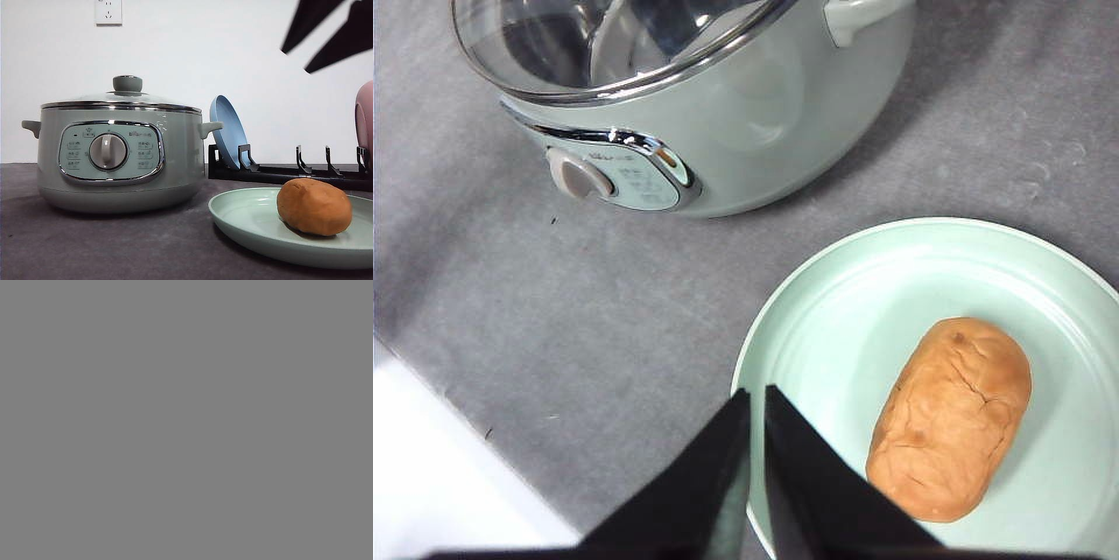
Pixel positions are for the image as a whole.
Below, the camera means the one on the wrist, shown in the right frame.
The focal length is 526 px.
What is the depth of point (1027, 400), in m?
0.221
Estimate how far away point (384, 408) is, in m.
0.402
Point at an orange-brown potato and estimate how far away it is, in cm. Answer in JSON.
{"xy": [952, 415], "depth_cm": 21.7}
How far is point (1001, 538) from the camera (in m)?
0.244
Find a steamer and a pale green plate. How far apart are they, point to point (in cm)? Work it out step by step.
Steamer: at (758, 117), depth ≈ 25.3 cm
Pale green plate: at (839, 328), depth ≈ 29.6 cm
Gap across the image ≈ 11.5 cm
Depth gap = 29.6 − 25.3 = 4.3 cm
Total distance = √(gap across the image² + depth gap²) = √(11.5² + 4.3²) = 12.3 cm
